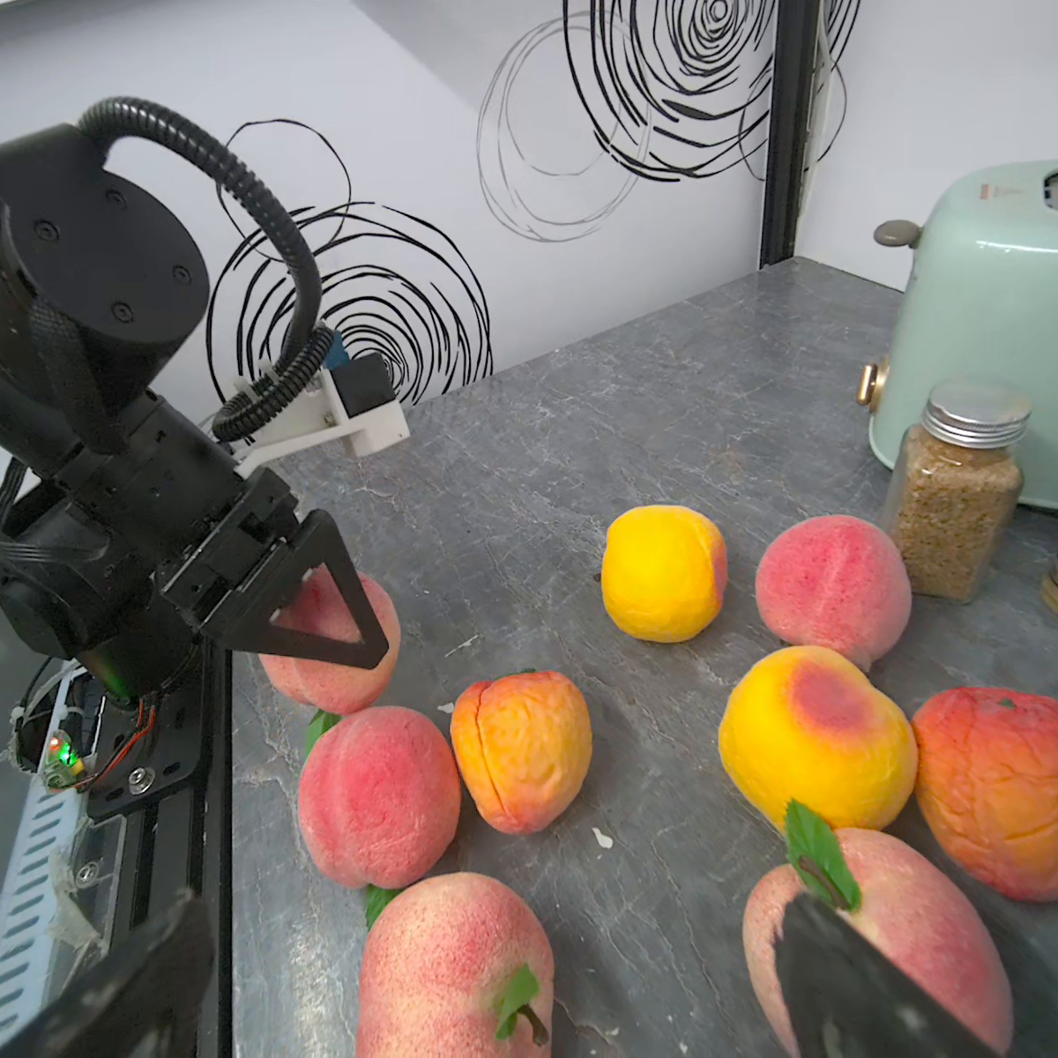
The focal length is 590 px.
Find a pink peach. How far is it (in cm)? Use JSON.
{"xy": [831, 570], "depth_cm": 29.7}
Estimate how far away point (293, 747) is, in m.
0.370
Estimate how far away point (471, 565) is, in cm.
45.4
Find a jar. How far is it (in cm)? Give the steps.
Location: (955, 487)
Edges: (929, 594), (982, 383)
Apparent size = sqrt((982 - 929)**2 + (594 - 383)**2) = 218 px
Real size ~ 11.3 cm
Depth = focal length * real size / apparent size = 590 * 11.3 / 218 = 30.6 cm
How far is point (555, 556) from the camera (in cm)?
44.1
